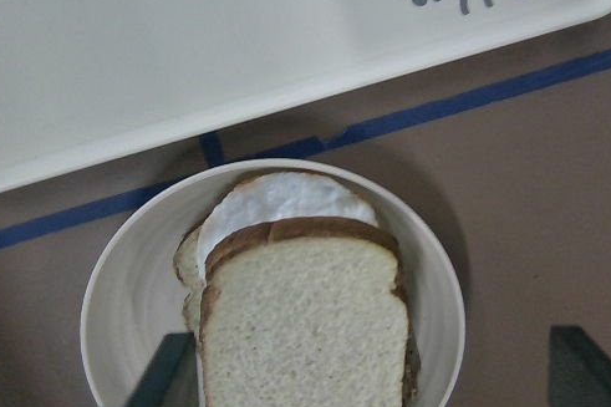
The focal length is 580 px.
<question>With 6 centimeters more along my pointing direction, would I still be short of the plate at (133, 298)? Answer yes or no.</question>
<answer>yes</answer>
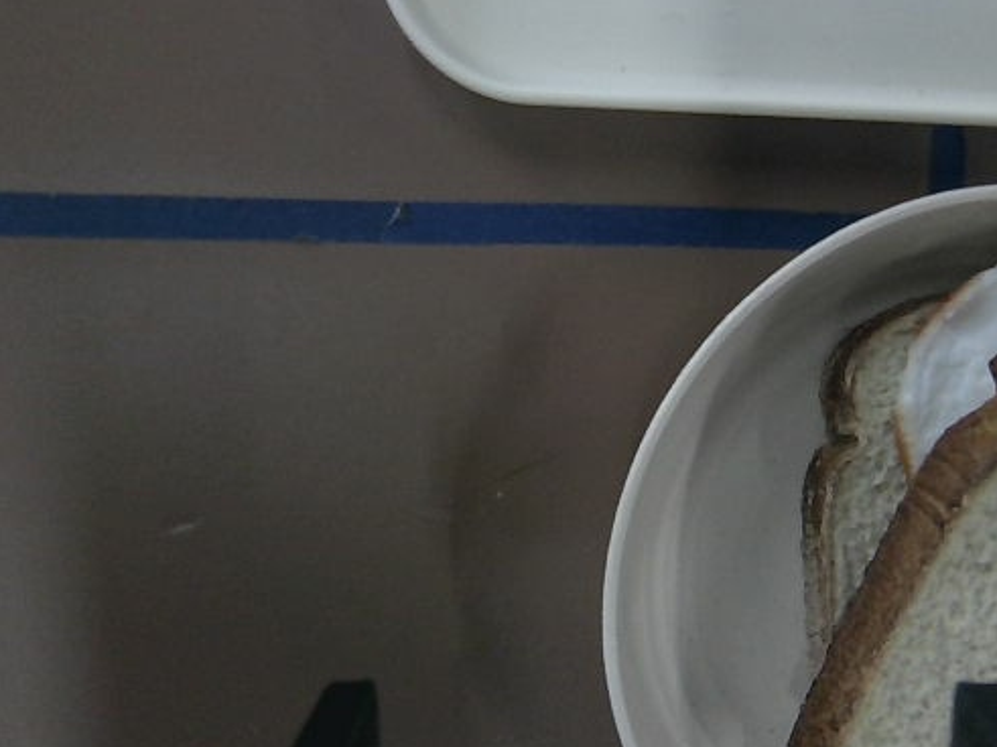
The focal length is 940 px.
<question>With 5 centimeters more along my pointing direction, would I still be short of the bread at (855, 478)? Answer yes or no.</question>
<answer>yes</answer>
